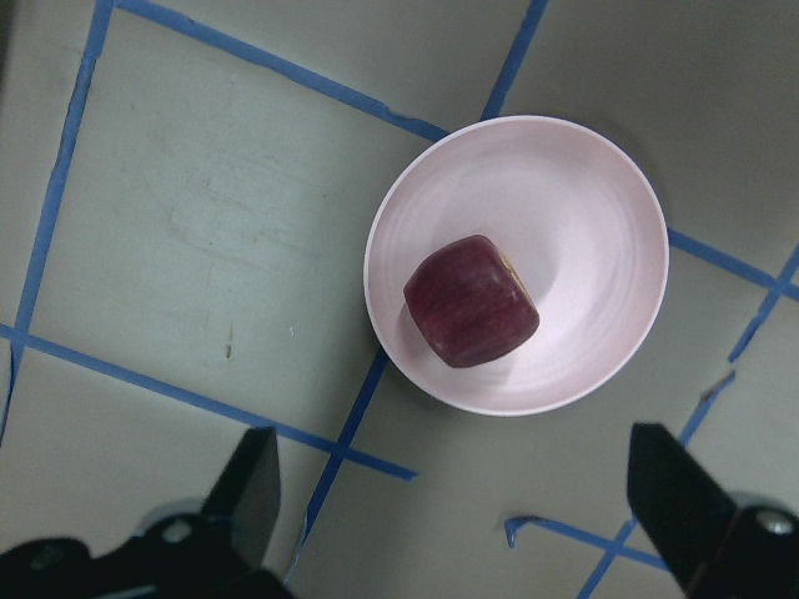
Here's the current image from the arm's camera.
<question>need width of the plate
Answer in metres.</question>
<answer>0.194</answer>
